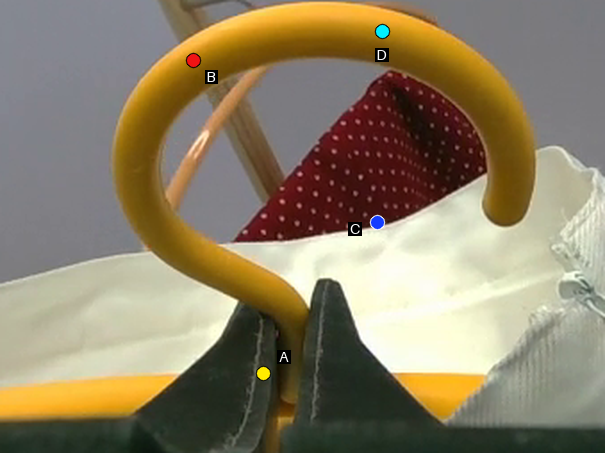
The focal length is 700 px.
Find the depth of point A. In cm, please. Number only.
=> 9.7
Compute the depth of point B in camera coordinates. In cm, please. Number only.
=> 9.3
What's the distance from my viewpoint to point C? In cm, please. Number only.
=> 50.9
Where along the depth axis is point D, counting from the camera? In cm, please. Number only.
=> 8.8
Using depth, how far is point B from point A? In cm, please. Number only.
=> 4.3
